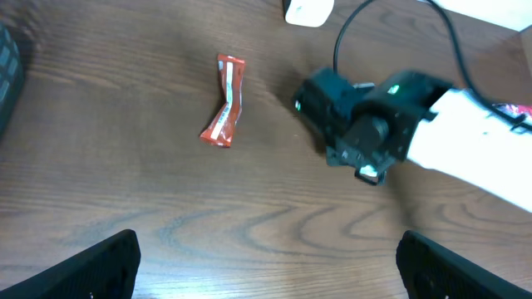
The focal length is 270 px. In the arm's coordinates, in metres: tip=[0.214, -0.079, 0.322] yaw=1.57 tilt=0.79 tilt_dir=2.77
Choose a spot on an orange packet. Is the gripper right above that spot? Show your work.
Orange packet: pixel (219, 133)
Going straight down, the gripper lands at: (188, 228)
Gap right in the picture: about 0.033 m
Gap up in the picture: about 0.147 m
Picture right, in the arm's axes = (cos(yaw), sin(yaw)) = (cos(1.57), sin(1.57)) = (0.001, 1.000)
Picture up, in the arm's axes = (-sin(yaw), cos(yaw)) = (-1.000, 0.001)
Move = gap right * picture right + gap up * picture up = 0.033 * (0.001, 1.000) + 0.147 * (-1.000, 0.001) = (-0.147, 0.033) m
New position = tip + move = (0.214, -0.079) + (-0.147, 0.033) = (0.067, -0.046) m
Length of the move = sqrt((-0.147)^2 + 0.033^2) = 0.151 m
Lined up (within 0.02 m)? 0.151 >= 0.02, so no
